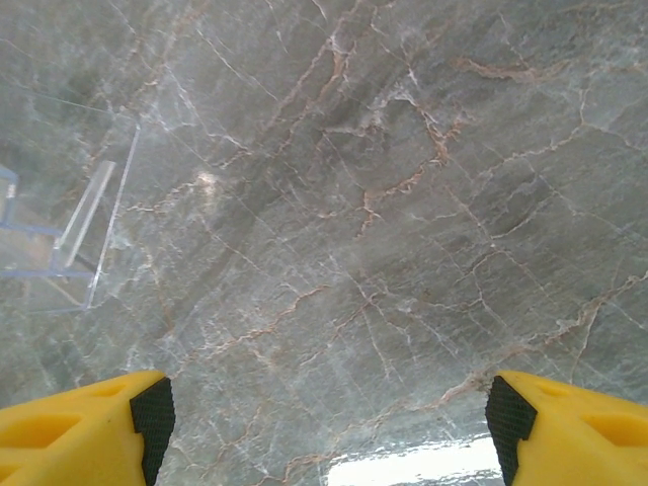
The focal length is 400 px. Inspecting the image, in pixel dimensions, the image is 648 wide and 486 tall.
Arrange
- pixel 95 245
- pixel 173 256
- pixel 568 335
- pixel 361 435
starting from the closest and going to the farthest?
pixel 568 335 < pixel 361 435 < pixel 173 256 < pixel 95 245

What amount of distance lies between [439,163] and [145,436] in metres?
0.110

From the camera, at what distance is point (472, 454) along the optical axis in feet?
0.429

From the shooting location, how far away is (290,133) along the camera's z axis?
150 mm

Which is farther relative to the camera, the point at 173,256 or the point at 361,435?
the point at 173,256

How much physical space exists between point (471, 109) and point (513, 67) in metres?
0.017

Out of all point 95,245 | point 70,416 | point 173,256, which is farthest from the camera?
point 95,245

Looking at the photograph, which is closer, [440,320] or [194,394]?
[440,320]

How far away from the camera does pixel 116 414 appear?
0.071 metres

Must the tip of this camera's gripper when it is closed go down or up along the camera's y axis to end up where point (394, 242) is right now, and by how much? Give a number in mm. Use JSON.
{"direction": "up", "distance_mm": 34}

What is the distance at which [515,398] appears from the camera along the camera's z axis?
8.0cm

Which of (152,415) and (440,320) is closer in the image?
(152,415)

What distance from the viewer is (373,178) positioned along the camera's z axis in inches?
5.43

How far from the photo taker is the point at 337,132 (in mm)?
142

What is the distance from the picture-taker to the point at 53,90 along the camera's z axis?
0.665 ft

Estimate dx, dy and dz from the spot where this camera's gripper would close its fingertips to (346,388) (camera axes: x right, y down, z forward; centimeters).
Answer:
(0.7, 2.0, 5.4)

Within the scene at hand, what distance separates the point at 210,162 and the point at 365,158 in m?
0.068

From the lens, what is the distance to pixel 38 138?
210mm

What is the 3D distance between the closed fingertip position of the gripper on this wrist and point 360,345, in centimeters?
5.2

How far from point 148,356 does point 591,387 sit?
179 millimetres

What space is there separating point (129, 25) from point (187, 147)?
0.066 m

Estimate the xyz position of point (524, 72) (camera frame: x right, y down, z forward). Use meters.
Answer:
(0.059, -0.050, 0.117)

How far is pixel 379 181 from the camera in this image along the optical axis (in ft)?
0.450

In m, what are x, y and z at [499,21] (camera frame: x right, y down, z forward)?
(0.052, -0.066, 0.119)

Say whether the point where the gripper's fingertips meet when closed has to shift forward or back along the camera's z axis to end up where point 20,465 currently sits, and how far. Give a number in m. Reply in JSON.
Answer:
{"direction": "back", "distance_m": 0.037}

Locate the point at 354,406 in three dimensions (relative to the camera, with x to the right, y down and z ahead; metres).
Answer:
(0.010, 0.062, 0.147)

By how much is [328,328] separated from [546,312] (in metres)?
0.073
